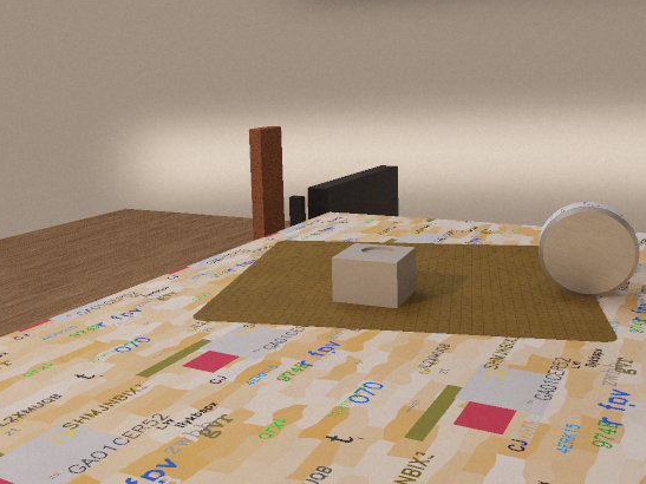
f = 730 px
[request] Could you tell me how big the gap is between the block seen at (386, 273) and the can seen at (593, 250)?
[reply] 0.112 m
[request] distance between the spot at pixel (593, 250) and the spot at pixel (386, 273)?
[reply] 0.188 m
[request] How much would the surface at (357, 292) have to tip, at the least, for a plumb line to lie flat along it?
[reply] 0°
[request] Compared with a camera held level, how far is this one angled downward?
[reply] 13°
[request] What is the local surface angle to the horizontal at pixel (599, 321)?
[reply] 0°
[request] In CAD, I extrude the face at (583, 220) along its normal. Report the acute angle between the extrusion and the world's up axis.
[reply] 90°
